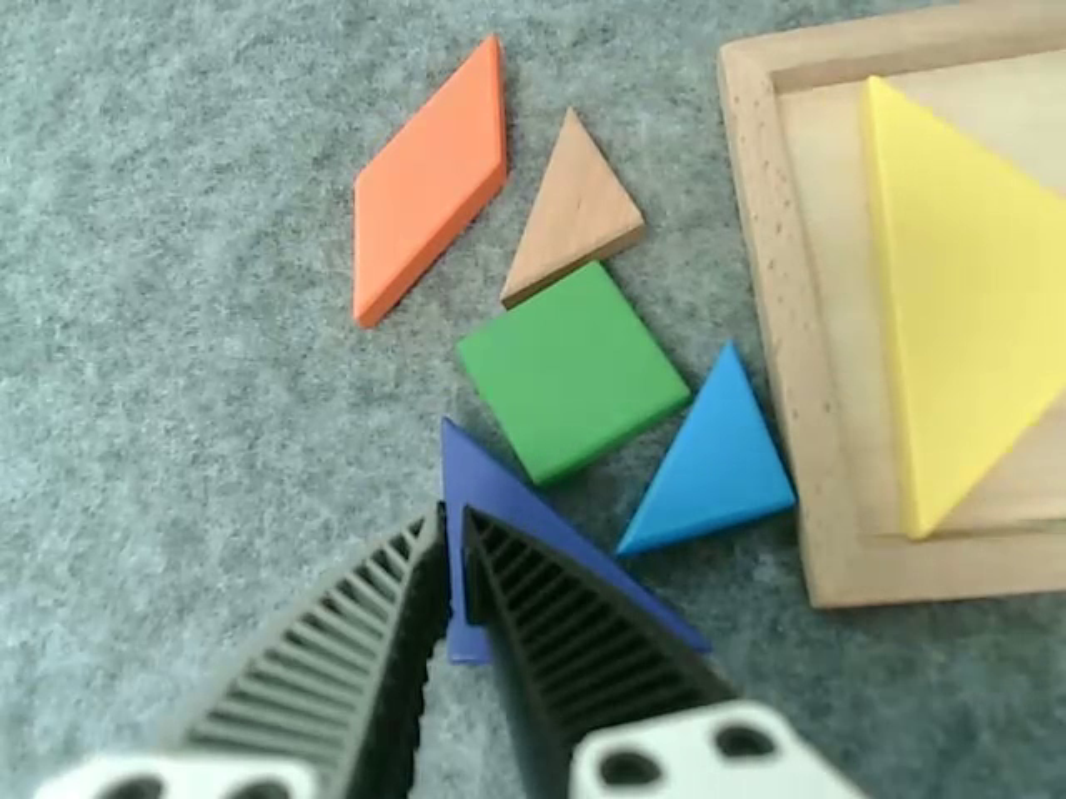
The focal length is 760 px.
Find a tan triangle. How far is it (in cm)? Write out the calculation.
Location: (583, 220)
Edges: (534, 206), (634, 242)
Span in the image = sqrt((634 - 534)^2 + (242 - 206)^2) = 106 px
True span ≈ 2.3 cm
Depth = focal length * true span / span in the image = 760 * 2.3 / 106 = 16.5 cm
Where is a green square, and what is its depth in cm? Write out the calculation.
Location: (572, 373)
Edges: (498, 417), (644, 328)
Span in the image = sqrt((644 - 498)^2 + (417 - 328)^2) = 171 px
True span ≈ 3.4 cm
Depth = focal length * true span / span in the image = 760 * 3.4 / 171 = 15.1 cm
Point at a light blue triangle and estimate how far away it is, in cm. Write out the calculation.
Location: (720, 478)
Edges: (672, 446), (786, 507)
Span in the image = sqrt((786 - 672)^2 + (507 - 446)^2) = 129 px
True span ≈ 2.2 cm
Depth = focal length * true span / span in the image = 760 * 2.2 / 129 = 13.0 cm
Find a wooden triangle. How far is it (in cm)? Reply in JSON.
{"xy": [968, 232], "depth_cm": 13.7}
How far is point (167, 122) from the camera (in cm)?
19.2
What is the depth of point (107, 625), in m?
0.158
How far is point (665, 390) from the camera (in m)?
0.145
